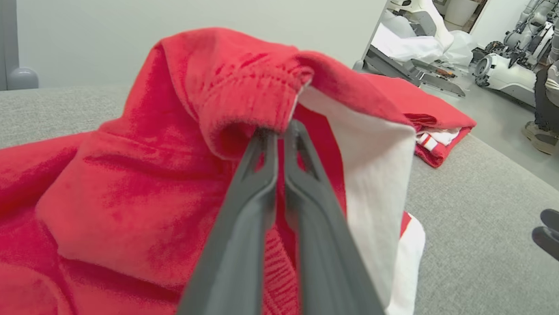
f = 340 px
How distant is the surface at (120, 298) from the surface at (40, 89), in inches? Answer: Estimated: 9.5 in.
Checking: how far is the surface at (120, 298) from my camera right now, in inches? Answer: I'd say 5.3 in.
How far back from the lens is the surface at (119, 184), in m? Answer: It's about 0.133 m away.
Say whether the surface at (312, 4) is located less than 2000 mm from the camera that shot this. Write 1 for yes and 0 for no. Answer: 1
